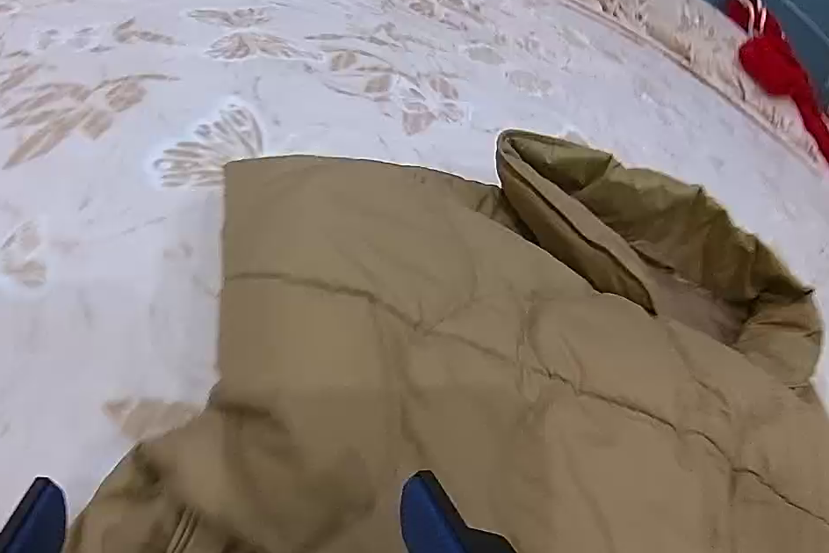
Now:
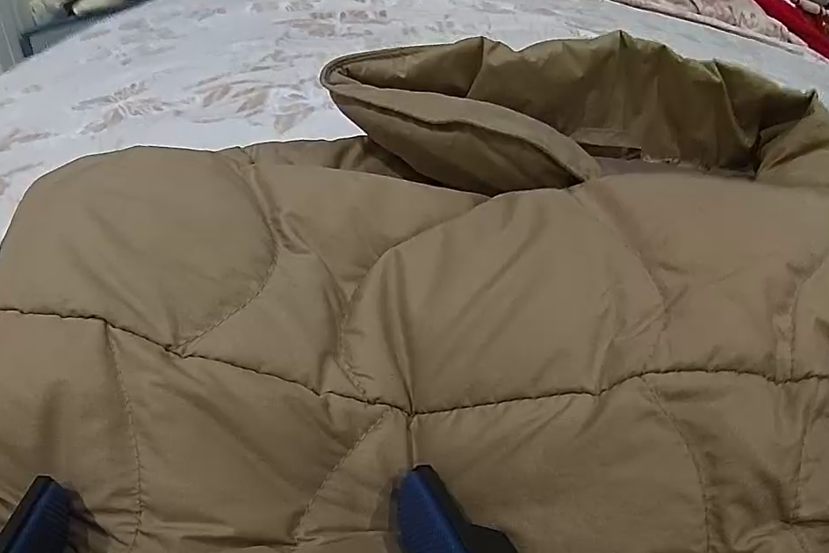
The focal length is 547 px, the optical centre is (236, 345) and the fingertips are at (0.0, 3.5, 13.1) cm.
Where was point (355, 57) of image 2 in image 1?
[521, 133]
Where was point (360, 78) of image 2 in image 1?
[521, 154]
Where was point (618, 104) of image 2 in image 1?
[674, 233]
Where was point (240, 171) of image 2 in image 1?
[441, 206]
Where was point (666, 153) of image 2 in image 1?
[691, 277]
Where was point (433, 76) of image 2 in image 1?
[567, 169]
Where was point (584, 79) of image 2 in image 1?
[661, 211]
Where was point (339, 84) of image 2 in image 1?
[507, 152]
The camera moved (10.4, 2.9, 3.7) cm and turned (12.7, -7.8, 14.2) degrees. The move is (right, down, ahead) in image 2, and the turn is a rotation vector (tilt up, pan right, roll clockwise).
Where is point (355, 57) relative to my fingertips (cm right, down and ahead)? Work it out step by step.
Match in image 1: (521, 133)
Lens distortion: too large to triangulate
Estimated depth ~ 20.5 cm
Right of the camera ~ 5.0 cm
Down from the camera ~ -12.2 cm
Offset = (right, down, depth) - fingertips = (5.0, -12.2, 20.5) - (0.0, 3.5, 13.1) = (5.0, -15.7, 7.4) cm
Between the fingers? no
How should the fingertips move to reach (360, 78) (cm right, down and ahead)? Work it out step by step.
Match in image 1: (521, 154)
Lens distortion: too large to triangulate
Estimated depth ~ 20.2 cm
Right of the camera ~ 5.1 cm
Down from the camera ~ -11.0 cm
Offset = (right, down, depth) - fingertips = (5.1, -11.0, 20.2) - (0.0, 3.5, 13.1) = (5.1, -14.5, 7.1) cm
Between the fingers? no
